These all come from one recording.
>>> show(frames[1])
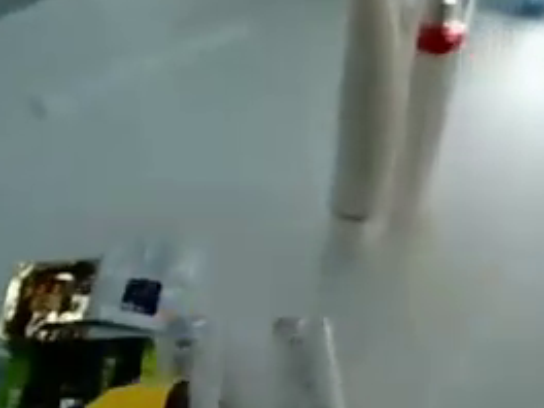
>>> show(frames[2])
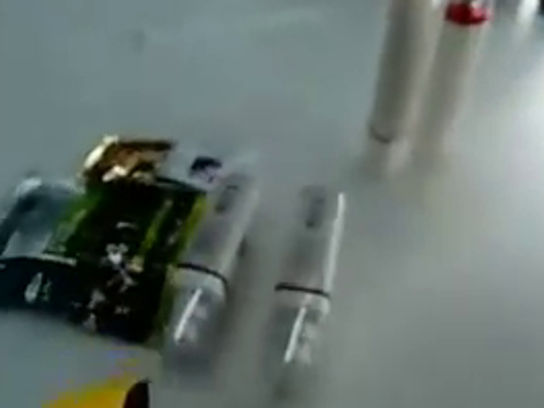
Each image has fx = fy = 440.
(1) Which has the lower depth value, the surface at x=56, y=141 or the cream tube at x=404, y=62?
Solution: the cream tube at x=404, y=62
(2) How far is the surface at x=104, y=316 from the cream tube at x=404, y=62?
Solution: 23.6 centimetres
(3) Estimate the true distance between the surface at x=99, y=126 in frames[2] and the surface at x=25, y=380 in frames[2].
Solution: 23.4 centimetres
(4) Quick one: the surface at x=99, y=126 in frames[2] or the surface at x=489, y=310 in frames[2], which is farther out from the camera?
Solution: the surface at x=99, y=126 in frames[2]
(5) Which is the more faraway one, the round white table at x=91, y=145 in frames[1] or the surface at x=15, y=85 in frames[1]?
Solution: the surface at x=15, y=85 in frames[1]
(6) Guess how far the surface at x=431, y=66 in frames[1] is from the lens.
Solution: 21.5 centimetres
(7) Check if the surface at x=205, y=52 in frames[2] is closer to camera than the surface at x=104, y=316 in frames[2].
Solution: no
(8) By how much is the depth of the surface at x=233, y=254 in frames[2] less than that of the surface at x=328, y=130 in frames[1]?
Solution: 13.6 centimetres
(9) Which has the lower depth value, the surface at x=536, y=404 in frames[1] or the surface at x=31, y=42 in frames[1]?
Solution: the surface at x=536, y=404 in frames[1]
